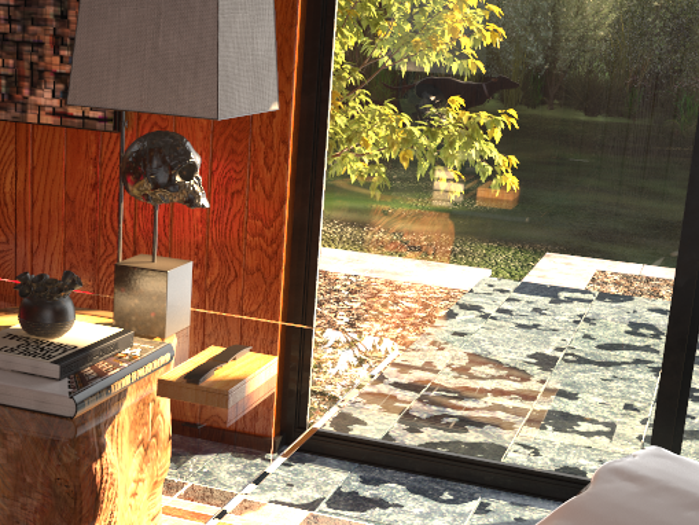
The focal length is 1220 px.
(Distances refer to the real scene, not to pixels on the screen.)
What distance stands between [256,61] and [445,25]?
1.04 m

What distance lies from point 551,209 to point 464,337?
43 cm

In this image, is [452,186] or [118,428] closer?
[118,428]

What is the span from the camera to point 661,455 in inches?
88.2

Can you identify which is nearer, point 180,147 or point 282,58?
point 180,147

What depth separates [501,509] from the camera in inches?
131

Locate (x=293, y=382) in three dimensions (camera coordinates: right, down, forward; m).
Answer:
(-0.10, 0.22, 2.22)

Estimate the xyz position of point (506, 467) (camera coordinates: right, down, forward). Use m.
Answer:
(0.44, 0.58, 3.46)

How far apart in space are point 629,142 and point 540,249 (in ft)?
1.20

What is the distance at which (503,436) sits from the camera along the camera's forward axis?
346 centimetres

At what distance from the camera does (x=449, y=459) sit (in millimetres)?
3509

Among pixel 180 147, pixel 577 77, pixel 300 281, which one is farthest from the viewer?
pixel 300 281

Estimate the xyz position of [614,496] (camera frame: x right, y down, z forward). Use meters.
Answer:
(0.46, 0.41, 2.12)

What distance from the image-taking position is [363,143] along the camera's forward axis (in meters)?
3.43

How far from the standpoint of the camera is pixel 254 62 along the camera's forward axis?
93.7 inches

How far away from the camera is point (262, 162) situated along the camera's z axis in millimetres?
3441

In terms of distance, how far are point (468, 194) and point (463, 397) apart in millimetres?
580

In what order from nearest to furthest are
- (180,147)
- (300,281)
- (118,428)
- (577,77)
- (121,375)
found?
(118,428), (121,375), (180,147), (577,77), (300,281)

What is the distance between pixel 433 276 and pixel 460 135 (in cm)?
40

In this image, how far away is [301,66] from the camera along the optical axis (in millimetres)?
3411

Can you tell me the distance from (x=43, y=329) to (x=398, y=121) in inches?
60.1

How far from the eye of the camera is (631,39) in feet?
10.4

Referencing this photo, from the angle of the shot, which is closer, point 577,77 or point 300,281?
point 577,77
